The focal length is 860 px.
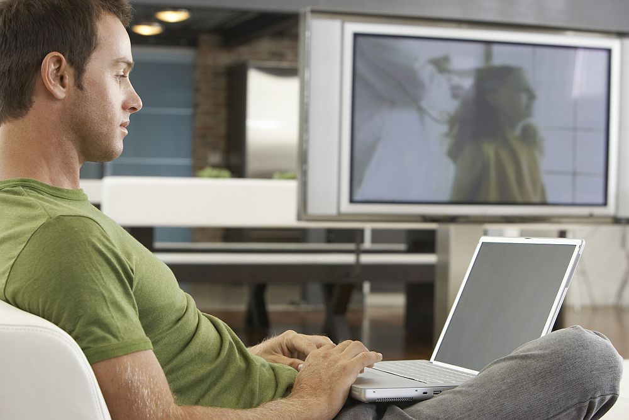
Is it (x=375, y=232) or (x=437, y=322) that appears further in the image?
(x=375, y=232)

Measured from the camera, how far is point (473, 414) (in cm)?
119

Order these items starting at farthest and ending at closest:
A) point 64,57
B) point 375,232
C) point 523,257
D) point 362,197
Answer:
point 375,232, point 362,197, point 523,257, point 64,57

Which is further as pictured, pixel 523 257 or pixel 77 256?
pixel 523 257

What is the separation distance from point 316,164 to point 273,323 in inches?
110

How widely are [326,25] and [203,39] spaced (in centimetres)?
662

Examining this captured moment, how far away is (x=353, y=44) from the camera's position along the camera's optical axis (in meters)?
2.72

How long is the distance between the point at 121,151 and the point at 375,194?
1.60 metres

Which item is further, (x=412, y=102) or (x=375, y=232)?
(x=375, y=232)

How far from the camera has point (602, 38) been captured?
2.96 metres

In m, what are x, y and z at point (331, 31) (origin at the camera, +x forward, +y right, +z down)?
(2.68, 0.05, -0.56)

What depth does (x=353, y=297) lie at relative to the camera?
6.80m

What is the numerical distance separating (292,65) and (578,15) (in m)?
3.88

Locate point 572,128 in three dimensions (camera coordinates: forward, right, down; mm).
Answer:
(2982, 893, -281)

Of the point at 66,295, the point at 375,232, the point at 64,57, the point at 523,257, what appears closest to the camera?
the point at 66,295

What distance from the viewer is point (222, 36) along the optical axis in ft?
29.8

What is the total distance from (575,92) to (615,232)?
174 inches

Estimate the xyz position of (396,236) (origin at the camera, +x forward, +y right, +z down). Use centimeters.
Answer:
(750, 71, 23)

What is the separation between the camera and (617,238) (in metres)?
7.04

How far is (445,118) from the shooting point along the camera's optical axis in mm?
2873

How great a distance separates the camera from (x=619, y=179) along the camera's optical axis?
303 cm

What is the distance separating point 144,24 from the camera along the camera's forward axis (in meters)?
7.82

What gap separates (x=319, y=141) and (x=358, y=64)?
0.93 ft
